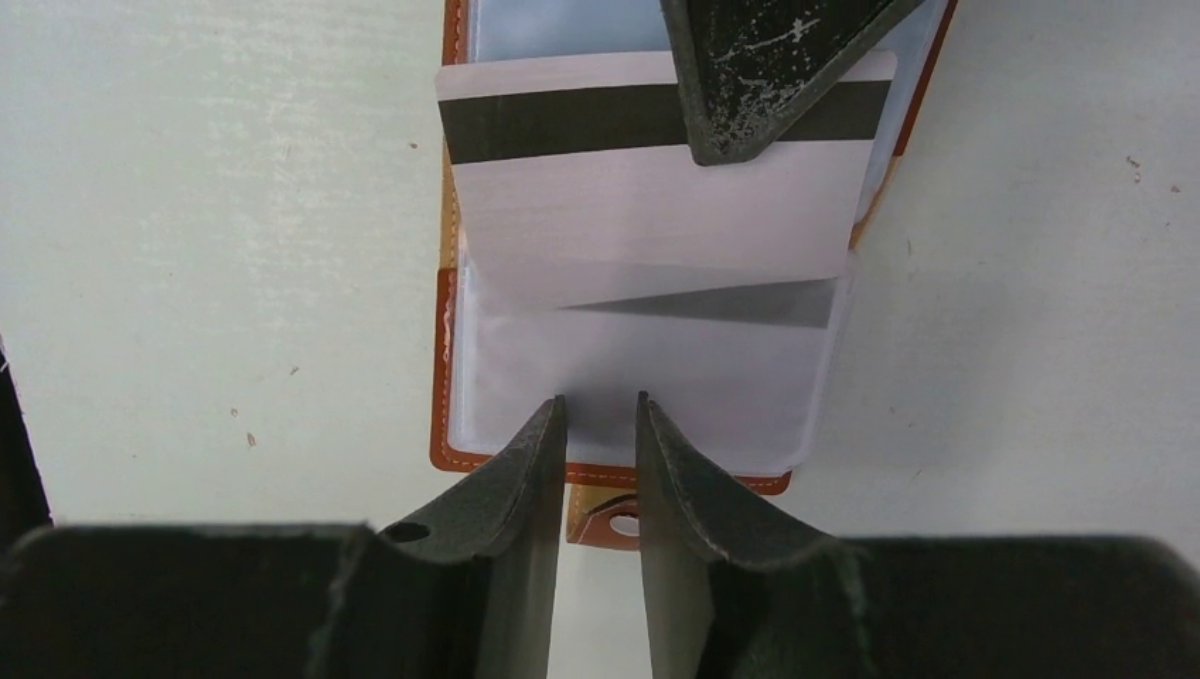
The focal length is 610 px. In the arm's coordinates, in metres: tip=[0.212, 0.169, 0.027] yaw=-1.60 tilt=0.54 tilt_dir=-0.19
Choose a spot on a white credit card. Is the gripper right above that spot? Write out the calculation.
White credit card: pixel (643, 186)
Spot straight below the gripper: (597, 403)
Offset right in the picture ≈ 0.009 m
Offset up in the picture ≈ 0.053 m
Picture right, in the arm's axes = (cos(yaw), sin(yaw)) = (cos(-1.60), sin(-1.60)) = (-0.029, -1.000)
Picture up, in the arm's axes = (-sin(yaw), cos(yaw)) = (1.000, -0.029)
Move = offset right × picture right + offset up × picture up = 0.009 × (-0.029, -1.000) + 0.053 × (1.000, -0.029) = (0.053, -0.011) m
Goal = tip + move = (0.212, 0.169) + (0.053, -0.011) = (0.265, 0.158) m
Distance to move = √(0.053² + (-0.011)²) = 0.054 m
Lined up (within 0.02 m)? 0.054 ≥ 0.02, so no
